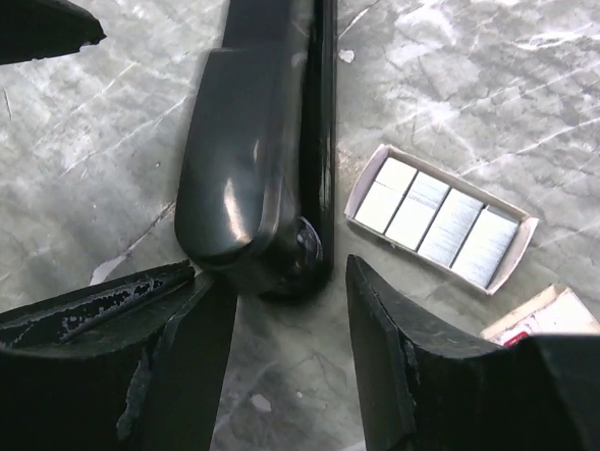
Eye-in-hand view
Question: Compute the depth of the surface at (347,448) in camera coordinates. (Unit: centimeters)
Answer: Approximately 14.5 centimeters.

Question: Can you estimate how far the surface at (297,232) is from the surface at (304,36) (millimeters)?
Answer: I get 60 millimeters.

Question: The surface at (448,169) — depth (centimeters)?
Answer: Somewhere near 15.0 centimeters.

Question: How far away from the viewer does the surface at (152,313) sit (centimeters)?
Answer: Approximately 9.3 centimeters.

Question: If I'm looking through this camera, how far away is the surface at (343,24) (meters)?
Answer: Looks like 0.167 meters.

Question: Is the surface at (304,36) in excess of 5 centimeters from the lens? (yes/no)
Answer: Yes

